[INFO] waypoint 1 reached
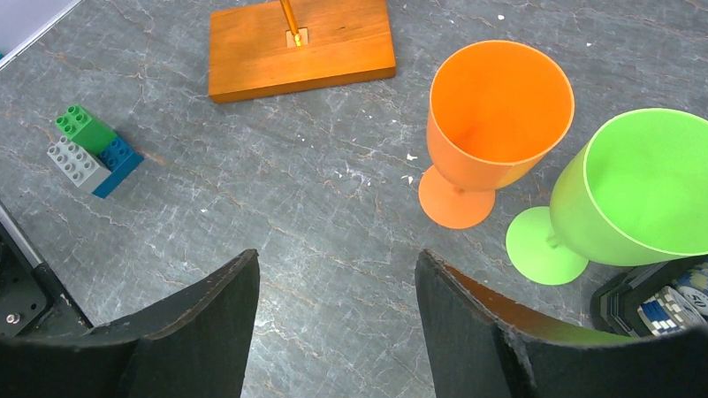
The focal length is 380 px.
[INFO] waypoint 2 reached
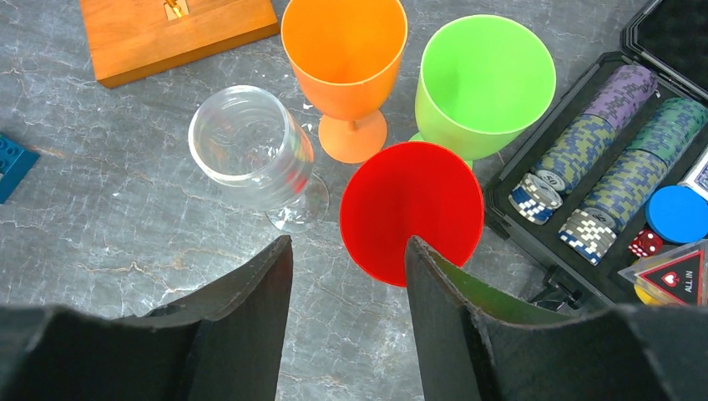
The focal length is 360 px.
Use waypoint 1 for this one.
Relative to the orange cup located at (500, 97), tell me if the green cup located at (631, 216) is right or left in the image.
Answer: Right.
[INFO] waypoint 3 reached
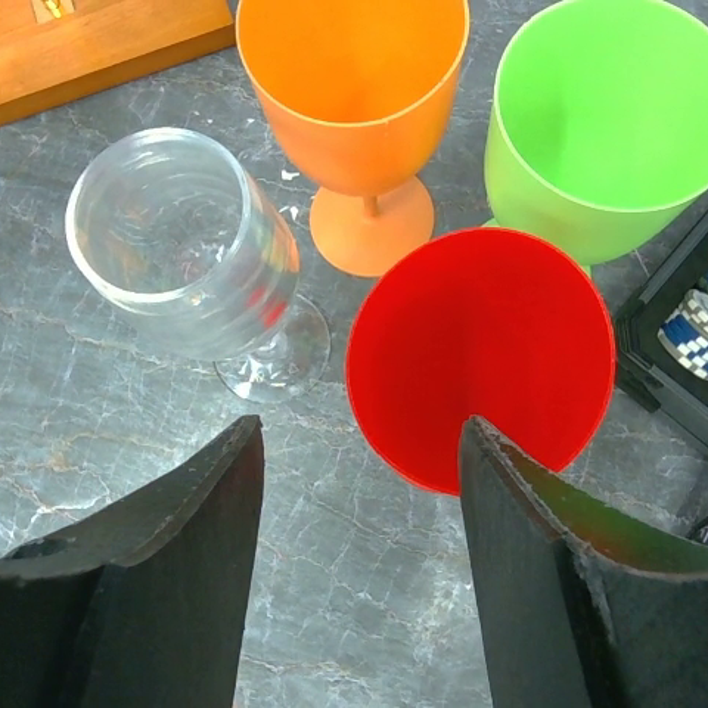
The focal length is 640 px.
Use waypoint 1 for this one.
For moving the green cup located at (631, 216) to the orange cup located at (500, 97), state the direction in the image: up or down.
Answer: Up.
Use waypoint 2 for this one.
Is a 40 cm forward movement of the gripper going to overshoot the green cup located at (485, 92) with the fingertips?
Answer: Yes.
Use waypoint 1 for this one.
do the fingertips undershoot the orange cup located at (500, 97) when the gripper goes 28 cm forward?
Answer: No.
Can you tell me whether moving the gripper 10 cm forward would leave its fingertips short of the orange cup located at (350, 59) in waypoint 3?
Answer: Yes.
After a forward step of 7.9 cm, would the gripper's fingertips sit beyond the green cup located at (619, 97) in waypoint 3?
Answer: No.
